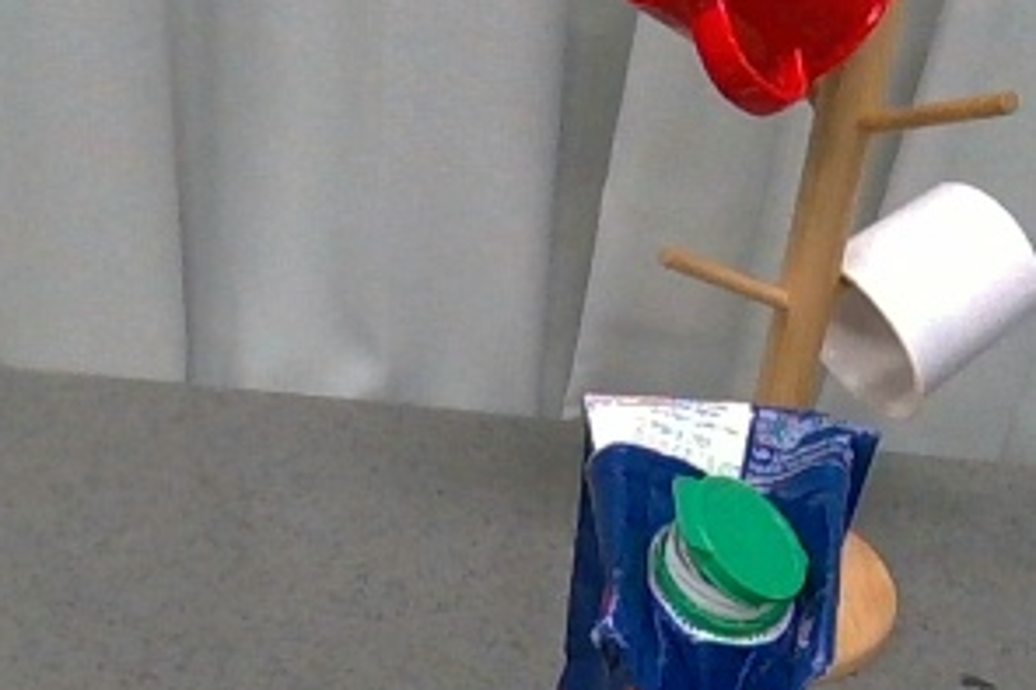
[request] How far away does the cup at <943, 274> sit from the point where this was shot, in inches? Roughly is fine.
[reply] 20 inches
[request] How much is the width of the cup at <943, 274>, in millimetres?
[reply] 86 millimetres
